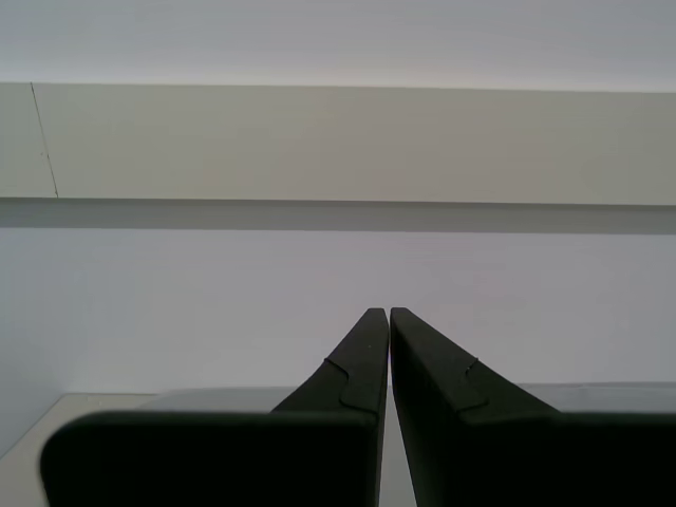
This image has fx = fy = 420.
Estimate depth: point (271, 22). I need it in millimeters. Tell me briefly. The distance between the lens and point (271, 22) is 435 mm.
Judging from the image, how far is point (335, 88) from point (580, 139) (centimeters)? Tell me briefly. As the crow flies, point (335, 88) to point (580, 139) is 27.4 cm.
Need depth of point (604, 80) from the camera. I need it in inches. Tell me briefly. Point (604, 80) appears at a camera distance of 18.0 in.
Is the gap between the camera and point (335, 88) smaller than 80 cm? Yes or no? Yes
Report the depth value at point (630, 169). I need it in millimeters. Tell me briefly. Seen from the camera, point (630, 169) lies at a depth of 463 mm.
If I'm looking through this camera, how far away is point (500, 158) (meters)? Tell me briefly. Relative to the camera, point (500, 158) sits at a depth of 0.457 m.
